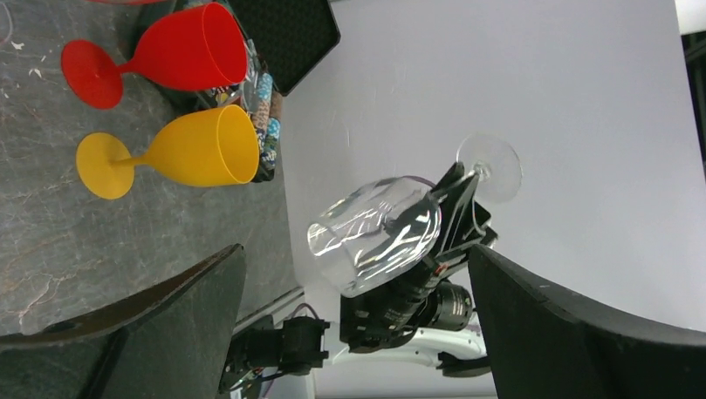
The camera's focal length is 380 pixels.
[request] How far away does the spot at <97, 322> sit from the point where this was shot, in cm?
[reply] Roughly 7.4 centimeters.
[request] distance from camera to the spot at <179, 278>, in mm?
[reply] 102 millimeters or so.
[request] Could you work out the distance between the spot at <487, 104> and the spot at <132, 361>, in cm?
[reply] It's about 91.0 centimeters.
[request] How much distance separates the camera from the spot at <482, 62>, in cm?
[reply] Estimated at 87.6 centimeters.
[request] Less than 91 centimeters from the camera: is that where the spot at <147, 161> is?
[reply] Yes.
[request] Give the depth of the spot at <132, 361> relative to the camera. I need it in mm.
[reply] Somewhere near 74 millimeters.
